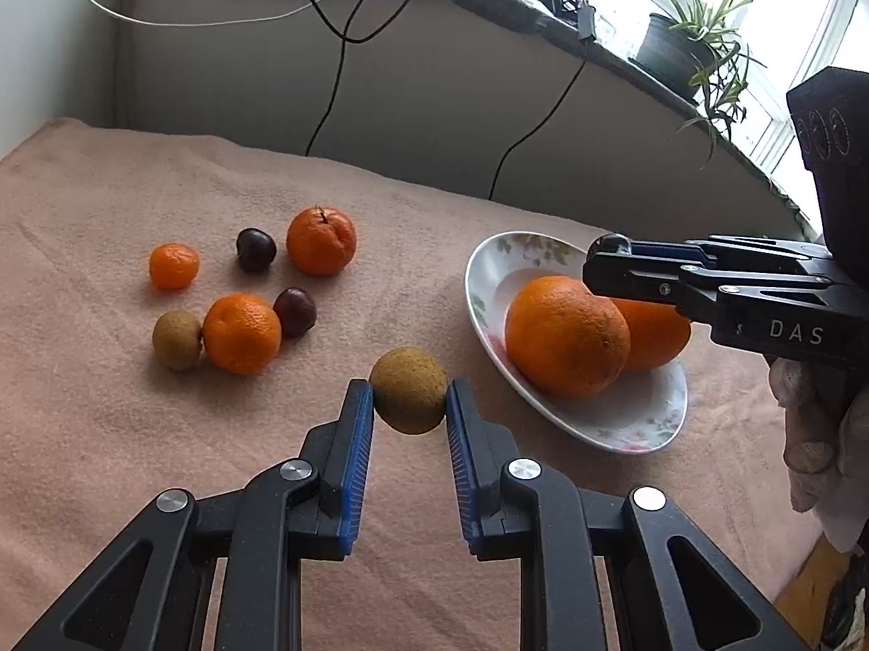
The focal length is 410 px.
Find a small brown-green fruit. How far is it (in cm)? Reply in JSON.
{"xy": [408, 383], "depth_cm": 12.1}
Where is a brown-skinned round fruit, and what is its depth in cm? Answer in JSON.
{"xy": [296, 310], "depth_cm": 19.8}
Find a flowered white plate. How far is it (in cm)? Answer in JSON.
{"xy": [639, 413], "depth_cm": 22.2}
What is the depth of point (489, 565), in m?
0.145
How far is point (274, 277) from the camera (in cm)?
22.8
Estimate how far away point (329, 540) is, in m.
0.066
